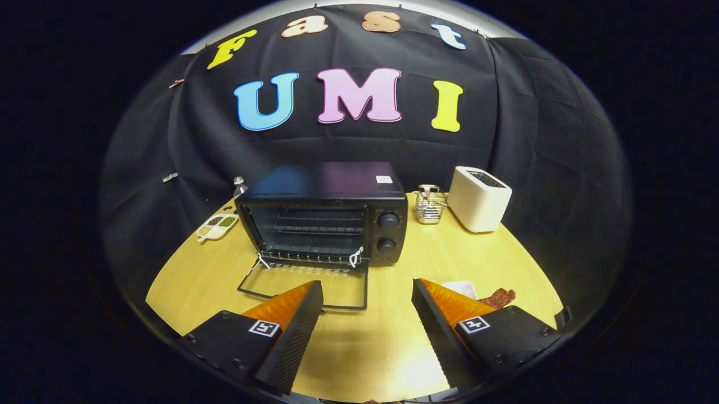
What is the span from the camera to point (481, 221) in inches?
17.38

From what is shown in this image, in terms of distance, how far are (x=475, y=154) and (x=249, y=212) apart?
101.5cm

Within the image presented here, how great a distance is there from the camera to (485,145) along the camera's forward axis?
0.786 meters

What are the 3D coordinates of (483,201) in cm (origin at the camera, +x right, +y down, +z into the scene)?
(31.1, -2.5, 40.9)

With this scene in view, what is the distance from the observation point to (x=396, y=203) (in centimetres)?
29.8

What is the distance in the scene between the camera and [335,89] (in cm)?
61.0

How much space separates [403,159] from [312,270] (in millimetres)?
666

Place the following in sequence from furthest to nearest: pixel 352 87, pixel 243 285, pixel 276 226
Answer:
pixel 352 87 > pixel 276 226 > pixel 243 285

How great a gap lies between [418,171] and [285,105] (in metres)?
0.710

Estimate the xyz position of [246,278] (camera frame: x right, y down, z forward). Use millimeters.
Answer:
(-271, 181, 331)

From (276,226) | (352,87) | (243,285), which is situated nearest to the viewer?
(243,285)

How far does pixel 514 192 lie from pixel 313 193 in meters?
1.074

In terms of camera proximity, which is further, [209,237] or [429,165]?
[429,165]

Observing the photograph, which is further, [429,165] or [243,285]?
[429,165]

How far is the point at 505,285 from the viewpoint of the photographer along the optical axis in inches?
11.25

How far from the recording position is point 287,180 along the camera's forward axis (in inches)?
14.52

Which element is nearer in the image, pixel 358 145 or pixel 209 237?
pixel 209 237

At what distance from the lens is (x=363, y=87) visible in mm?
613

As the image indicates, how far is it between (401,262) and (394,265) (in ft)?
0.064

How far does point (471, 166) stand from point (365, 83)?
2.336 feet

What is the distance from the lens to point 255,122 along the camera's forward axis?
63.6cm

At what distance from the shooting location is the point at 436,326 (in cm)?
7.8

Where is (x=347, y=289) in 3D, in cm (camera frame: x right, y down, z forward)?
(-3.3, 17.8, 32.7)
